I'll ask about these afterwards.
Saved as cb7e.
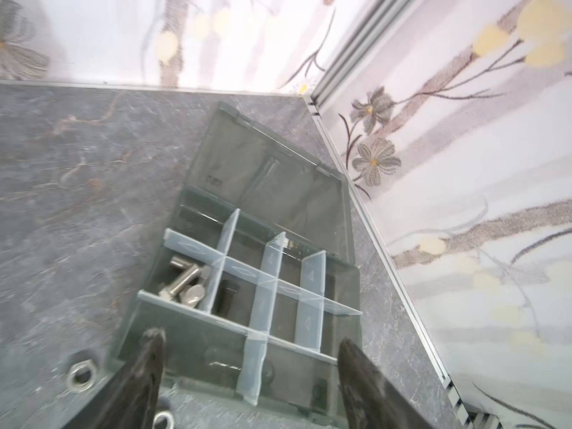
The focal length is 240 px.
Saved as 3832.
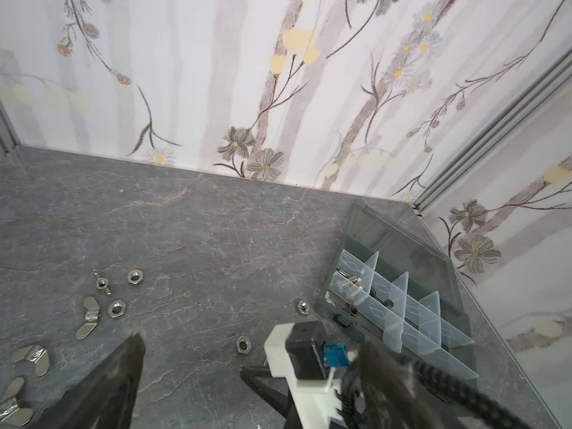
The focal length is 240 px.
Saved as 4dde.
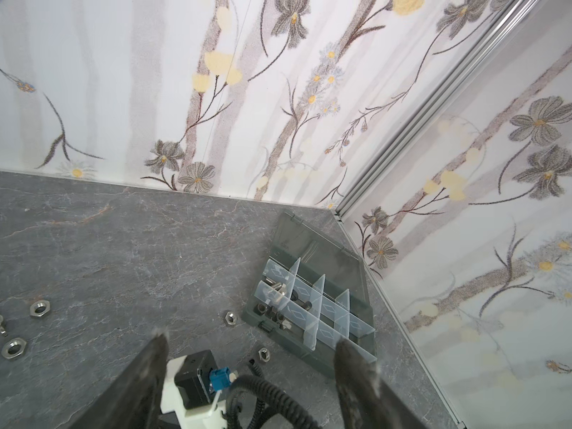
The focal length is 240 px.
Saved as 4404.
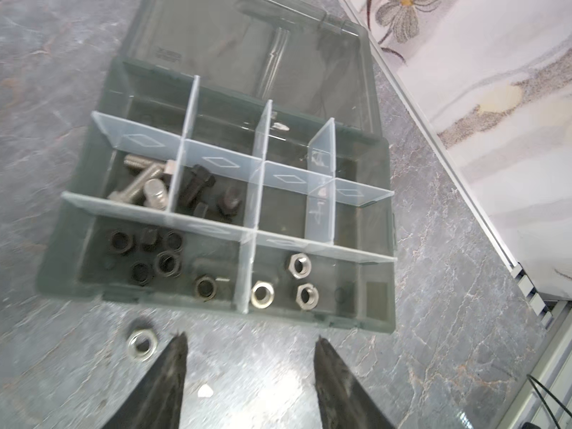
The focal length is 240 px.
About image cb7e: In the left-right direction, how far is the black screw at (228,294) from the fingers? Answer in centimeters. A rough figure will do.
Around 3 centimeters to the left.
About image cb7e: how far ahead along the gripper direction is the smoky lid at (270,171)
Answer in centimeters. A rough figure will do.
Close to 36 centimeters.
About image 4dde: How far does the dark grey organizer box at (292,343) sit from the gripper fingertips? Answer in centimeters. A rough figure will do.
42 centimeters.
